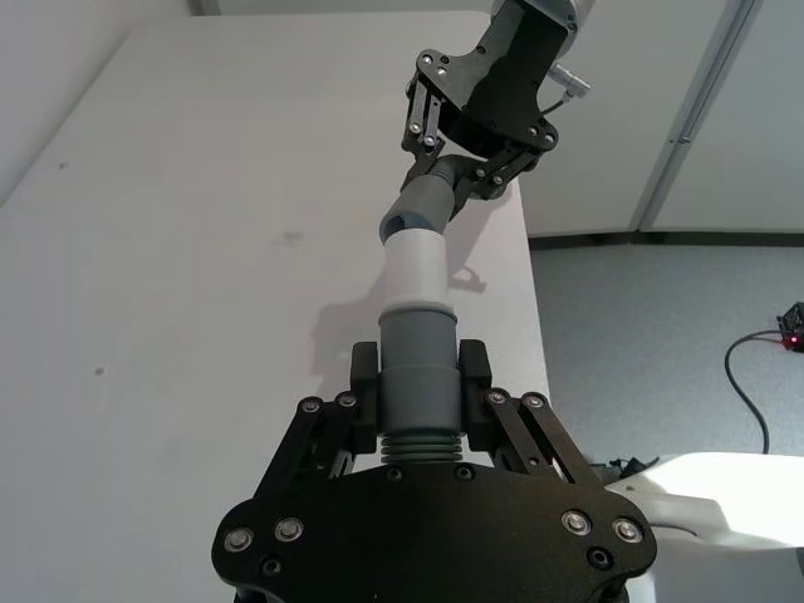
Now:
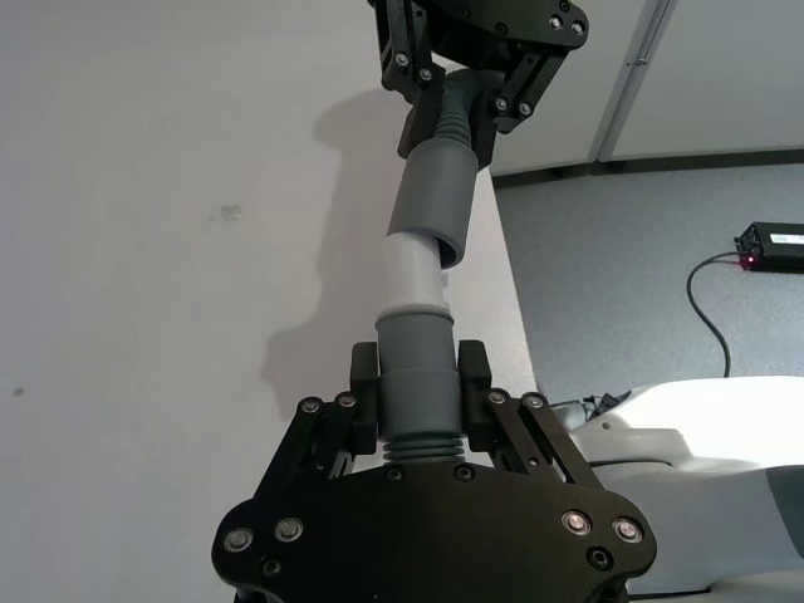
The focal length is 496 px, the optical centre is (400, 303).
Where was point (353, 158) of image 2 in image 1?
hidden
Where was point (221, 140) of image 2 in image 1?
[289, 179]
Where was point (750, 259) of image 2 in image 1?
[793, 339]
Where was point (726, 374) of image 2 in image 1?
[764, 453]
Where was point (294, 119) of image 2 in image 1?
[354, 167]
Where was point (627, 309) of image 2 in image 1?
[661, 377]
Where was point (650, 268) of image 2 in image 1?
[686, 339]
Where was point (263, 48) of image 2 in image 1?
[333, 106]
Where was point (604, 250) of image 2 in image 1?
[641, 317]
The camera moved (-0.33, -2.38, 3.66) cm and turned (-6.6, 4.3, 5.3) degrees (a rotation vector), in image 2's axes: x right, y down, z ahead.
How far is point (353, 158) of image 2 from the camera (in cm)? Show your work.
Same point in image 1: hidden, so can't triangulate
Estimated depth ≈ 43.1 cm
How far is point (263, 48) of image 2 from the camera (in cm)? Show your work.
Same point in image 1: (333, 106)
Lens distortion: small
Without the rotation = (333, 106) rotated by (6.6, -4.3, -5.3) degrees = (268, 42)
Shift in y = 42 − 48 = -6 px, too small to triangulate
Estimated depth ≈ 53.0 cm
